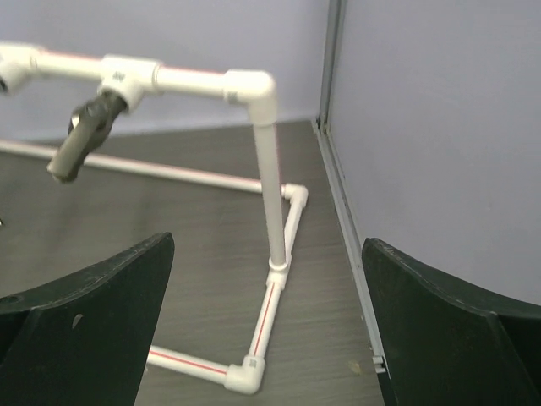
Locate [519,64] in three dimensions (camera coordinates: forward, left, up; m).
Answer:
(0.265, -0.200, 0.112)

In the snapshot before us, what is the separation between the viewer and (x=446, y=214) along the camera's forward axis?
1.257 ft

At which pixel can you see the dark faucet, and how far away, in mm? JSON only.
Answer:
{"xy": [80, 139], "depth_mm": 241}

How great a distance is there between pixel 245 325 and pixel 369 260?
0.461m

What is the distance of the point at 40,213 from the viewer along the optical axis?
725 mm

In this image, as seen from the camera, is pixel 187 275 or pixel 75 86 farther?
pixel 75 86

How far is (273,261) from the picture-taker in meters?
0.560

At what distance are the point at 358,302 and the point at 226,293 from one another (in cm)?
23.3

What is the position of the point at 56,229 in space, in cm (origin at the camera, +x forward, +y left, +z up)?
(69.6, 45.8, -5.7)

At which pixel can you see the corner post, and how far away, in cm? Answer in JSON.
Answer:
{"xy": [270, 186], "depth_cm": 41.5}

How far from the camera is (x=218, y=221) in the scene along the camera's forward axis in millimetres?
694

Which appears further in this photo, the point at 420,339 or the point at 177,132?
the point at 177,132

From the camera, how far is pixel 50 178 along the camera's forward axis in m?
0.798

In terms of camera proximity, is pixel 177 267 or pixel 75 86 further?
pixel 75 86

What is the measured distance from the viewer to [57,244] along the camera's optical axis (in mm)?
672

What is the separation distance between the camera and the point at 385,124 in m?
0.541

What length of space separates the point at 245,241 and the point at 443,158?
39.5 cm

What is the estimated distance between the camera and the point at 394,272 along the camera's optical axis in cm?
10.9

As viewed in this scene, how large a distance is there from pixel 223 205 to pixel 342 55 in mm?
434
